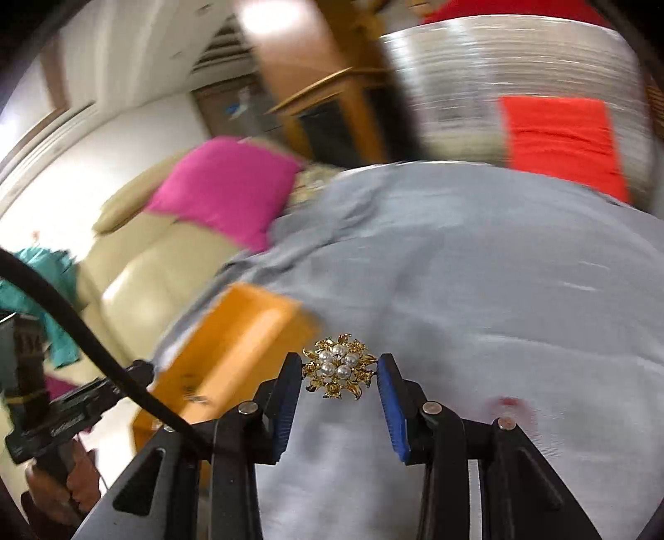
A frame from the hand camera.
range to the grey cloth at (x=498, y=291) (m): 0.287
Euclidean the orange box at (x=233, y=341)–the grey cloth at (x=498, y=291) (m): 0.417
point-to-point distance the spot at pixel (x=467, y=381)–the spot at pixel (x=140, y=318) (m): 0.707
closest between the spot at pixel (x=155, y=231) and the orange box at (x=233, y=341): orange box at (x=233, y=341)
dist the spot at pixel (x=290, y=327) to the spot at pixel (x=500, y=359) (m): 0.241
shallower of the spot at pixel (x=494, y=253) and the spot at pixel (x=389, y=500): spot at pixel (x=389, y=500)
depth at the spot at pixel (x=467, y=381) (m): 0.220
